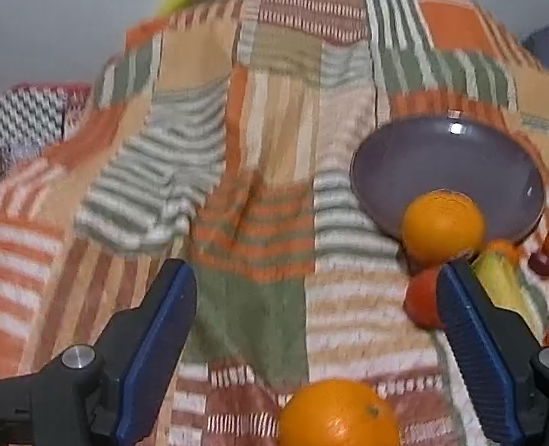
the spot at pixel (11, 255) depth from viewpoint:
32.2 centimeters
the spot at pixel (319, 335) range from camera:
30.9 centimeters
the lone orange at (338, 435) → the spot at pixel (319, 335) length:
10.7 centimeters
the lone orange at (338, 435) depth estimate:
20.5 centimeters
sensor-to-spot at pixel (136, 139) distance:
48.2 centimeters
